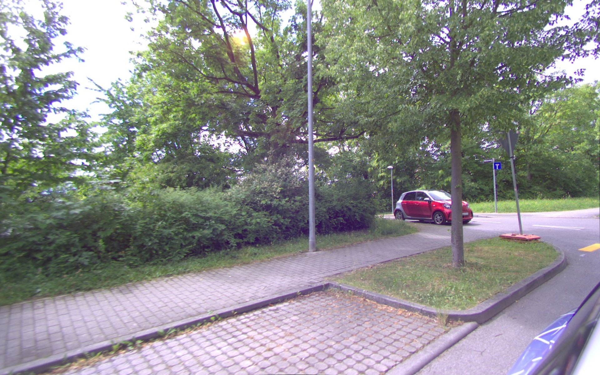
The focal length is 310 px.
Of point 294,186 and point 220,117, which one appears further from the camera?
point 220,117

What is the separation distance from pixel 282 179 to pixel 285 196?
0.68 m

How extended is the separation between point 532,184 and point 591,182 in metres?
5.46

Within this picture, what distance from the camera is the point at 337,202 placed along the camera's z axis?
9.07 metres

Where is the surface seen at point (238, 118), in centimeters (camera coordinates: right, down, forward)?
(-206, -225, 1106)

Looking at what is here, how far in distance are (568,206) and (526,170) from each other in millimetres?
11278

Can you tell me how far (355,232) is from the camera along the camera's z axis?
9.05 metres

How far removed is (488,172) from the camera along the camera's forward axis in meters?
27.6

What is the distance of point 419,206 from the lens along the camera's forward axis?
563 inches

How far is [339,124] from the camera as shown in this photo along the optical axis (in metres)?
13.3

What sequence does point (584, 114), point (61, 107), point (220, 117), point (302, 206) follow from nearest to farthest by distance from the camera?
point (61, 107) → point (302, 206) → point (220, 117) → point (584, 114)

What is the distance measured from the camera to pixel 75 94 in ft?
23.7

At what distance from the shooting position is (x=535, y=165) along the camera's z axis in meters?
27.1

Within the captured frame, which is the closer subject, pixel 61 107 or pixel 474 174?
pixel 61 107

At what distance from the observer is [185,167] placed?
48.4 feet

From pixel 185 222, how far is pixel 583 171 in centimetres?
3042

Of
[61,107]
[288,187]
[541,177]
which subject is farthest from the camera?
[541,177]

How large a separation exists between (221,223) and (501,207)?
18.6m

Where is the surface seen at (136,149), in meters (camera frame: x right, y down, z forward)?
(-9.64, -2.02, 18.77)

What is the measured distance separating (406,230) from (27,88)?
34.1 ft

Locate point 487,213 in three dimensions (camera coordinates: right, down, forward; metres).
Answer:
(10.83, 1.60, 17.52)

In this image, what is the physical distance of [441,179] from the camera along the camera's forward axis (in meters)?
26.4

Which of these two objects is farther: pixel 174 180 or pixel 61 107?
pixel 174 180
